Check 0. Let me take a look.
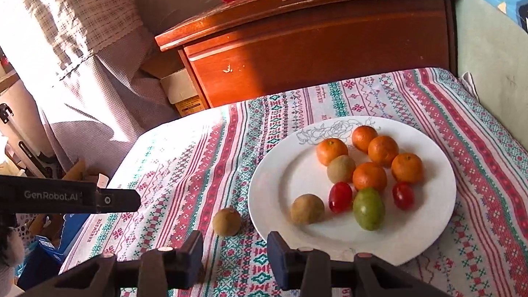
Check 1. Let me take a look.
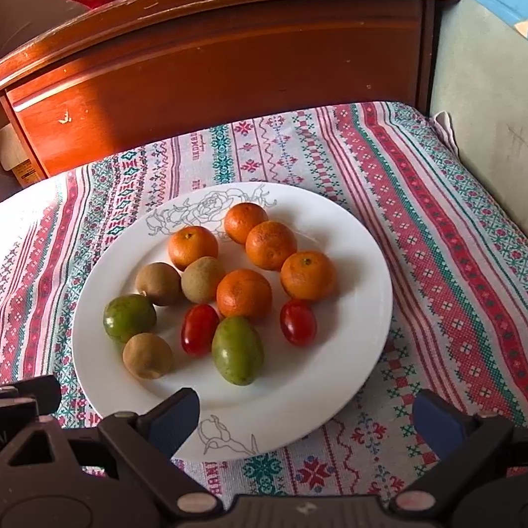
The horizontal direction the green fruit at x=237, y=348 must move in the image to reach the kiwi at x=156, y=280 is left.
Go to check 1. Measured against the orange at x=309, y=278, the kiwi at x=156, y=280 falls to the left in the image.
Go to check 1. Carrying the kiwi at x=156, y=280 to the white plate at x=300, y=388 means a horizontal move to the right in the frame.
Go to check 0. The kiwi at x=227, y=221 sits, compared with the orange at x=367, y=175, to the left in the photo.
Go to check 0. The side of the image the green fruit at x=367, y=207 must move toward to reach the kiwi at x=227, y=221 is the left.
